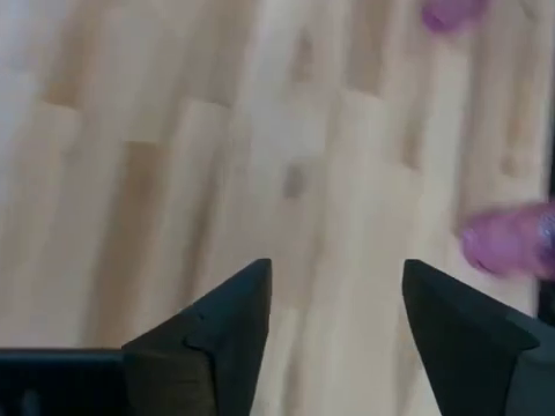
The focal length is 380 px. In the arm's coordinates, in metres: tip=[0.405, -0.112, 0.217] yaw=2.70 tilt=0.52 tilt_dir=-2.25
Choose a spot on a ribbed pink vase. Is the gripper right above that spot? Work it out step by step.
Ribbed pink vase: pixel (546, 240)
Going straight down, the gripper lands at: (287, 273)
Error right in the image ≈ 0.182 m
Error up in the image ≈ 0.022 m
Image right, in the arm's axes = (cos(yaw), sin(yaw)) = (cos(2.70), sin(2.70)) = (-0.904, 0.427)
Image up, in the arm's axes = (-sin(yaw), cos(yaw)) = (-0.427, -0.904)
Move = error right × image right + error up × image up = 0.182 × (-0.904, 0.427) + 0.022 × (-0.427, -0.904) = (-0.174, 0.058) m
Target = tip + move = (0.405, -0.112) + (-0.174, 0.058) = (0.231, -0.054) m
Distance to move = √((-0.174)² + 0.058²) = 0.183 m
Lined up (within 0.02 m)? 0.183 ≥ 0.02, so no
